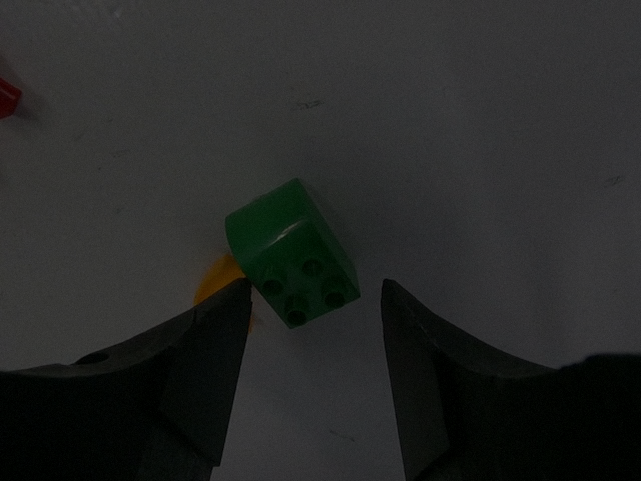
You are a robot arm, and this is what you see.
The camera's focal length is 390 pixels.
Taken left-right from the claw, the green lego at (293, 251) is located 6 millimetres to the left.
